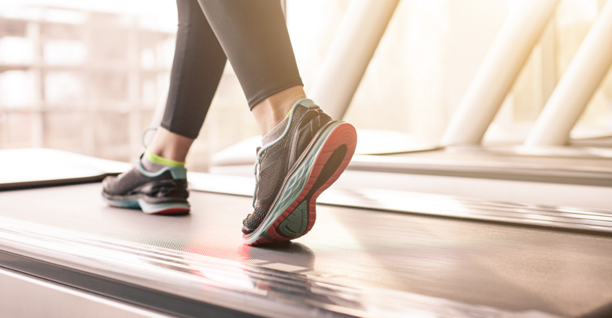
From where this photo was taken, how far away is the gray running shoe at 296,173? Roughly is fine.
89 cm
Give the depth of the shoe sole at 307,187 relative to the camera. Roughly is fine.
88 cm
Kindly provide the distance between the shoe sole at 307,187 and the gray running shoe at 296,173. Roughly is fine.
3 cm
